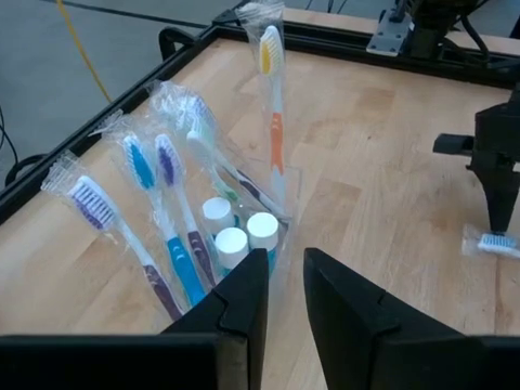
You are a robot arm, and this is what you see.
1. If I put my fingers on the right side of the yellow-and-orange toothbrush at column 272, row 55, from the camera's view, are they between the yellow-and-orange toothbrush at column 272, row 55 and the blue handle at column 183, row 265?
no
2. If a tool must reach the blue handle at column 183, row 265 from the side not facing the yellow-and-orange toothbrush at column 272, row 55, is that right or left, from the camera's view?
left
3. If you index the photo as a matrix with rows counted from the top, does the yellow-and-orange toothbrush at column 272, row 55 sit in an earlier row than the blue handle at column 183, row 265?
yes
